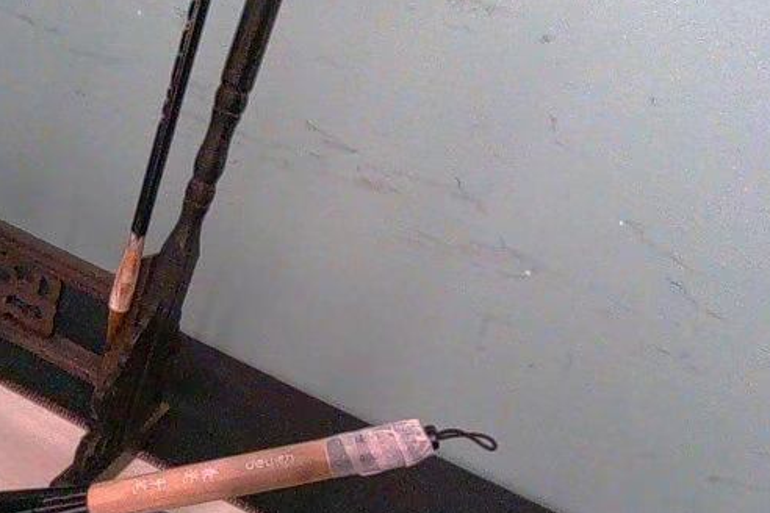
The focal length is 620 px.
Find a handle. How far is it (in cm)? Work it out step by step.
Pixel: (401, 444)
Edges: (87, 509), (428, 439)
Apparent size = sqrt((428 - 87)^2 + (509 - 439)^2) = 348 px
Actual size: about 11.4 cm
Distance from the camera = focal length * actual size / apparent size = 620 * 11.4 / 348 = 20.3 cm
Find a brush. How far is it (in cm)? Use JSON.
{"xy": [119, 304], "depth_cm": 27.9}
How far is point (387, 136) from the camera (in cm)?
40.7
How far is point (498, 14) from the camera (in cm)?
36.5
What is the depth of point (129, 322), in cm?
28.5
